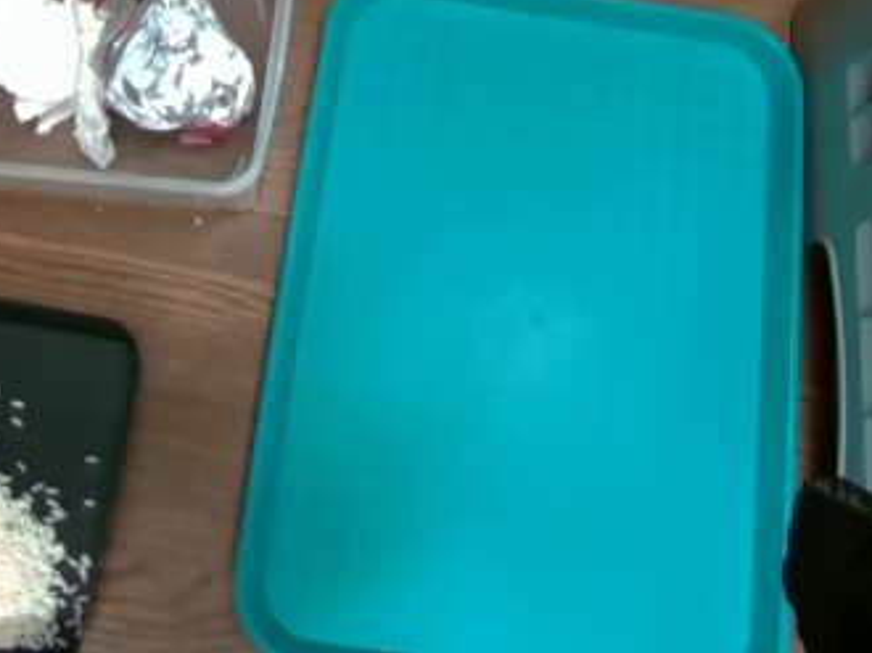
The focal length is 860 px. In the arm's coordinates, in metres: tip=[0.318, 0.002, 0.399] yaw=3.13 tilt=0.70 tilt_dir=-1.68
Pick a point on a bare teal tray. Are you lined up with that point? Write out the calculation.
Bare teal tray: pixel (519, 500)
Where the gripper would land if it went straight down: (320, 434)
Error right in the picture ~ 0.113 m
Error up in the picture ~ -0.036 m
Picture right, in the arm's axes = (cos(yaw), sin(yaw)) = (cos(3.13), sin(3.13)) = (-1.000, 0.012)
Picture up, in the arm's axes = (-sin(yaw), cos(yaw)) = (-0.012, -1.000)
Move = error right * picture right + error up * picture up = 0.113 * (-1.000, 0.012) + (-0.036) * (-0.012, -1.000) = (-0.113, 0.037) m
New position = tip + move = (0.318, 0.002) + (-0.113, 0.037) = (0.205, 0.039) m
Length of the move = sqrt((-0.113)**2 + 0.037**2) = 0.119 m
Lined up (within 0.02 m)? 0.119 >= 0.02, so no
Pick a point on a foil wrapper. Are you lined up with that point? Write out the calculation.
Foil wrapper: pixel (178, 67)
Where the gripper would land if it went straight down: (320, 434)
Error right in the picture ~ -0.086 m
Error up in the picture ~ 0.201 m
Picture right, in the arm's axes = (cos(yaw), sin(yaw)) = (cos(3.13), sin(3.13)) = (-1.000, 0.012)
Picture up, in the arm's axes = (-sin(yaw), cos(yaw)) = (-0.012, -1.000)
Move = error right * picture right + error up * picture up = -0.086 * (-1.000, 0.012) + 0.201 * (-0.012, -1.000) = (0.084, -0.202) m
New position = tip + move = (0.318, 0.002) + (0.084, -0.202) = (0.402, -0.200) m
Length of the move = sqrt(0.084**2 + (-0.202)**2) = 0.219 m
Lined up (within 0.02 m)? 0.219 >= 0.02, so no
